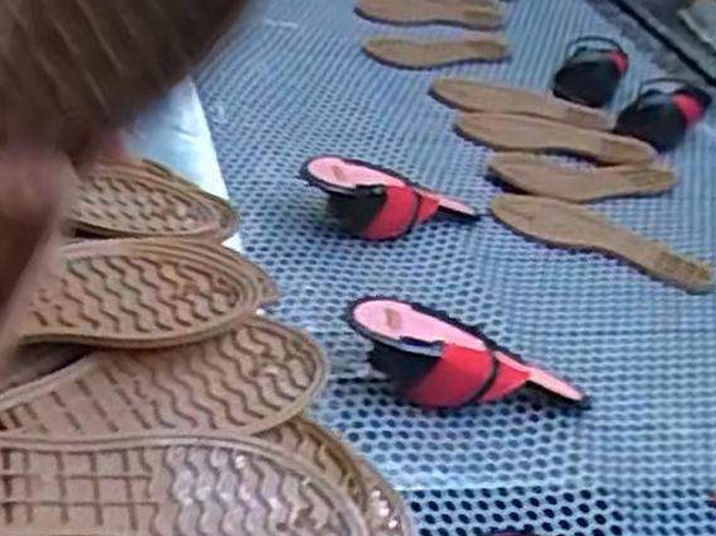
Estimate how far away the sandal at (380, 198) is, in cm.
103.4
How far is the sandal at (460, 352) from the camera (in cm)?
82.7
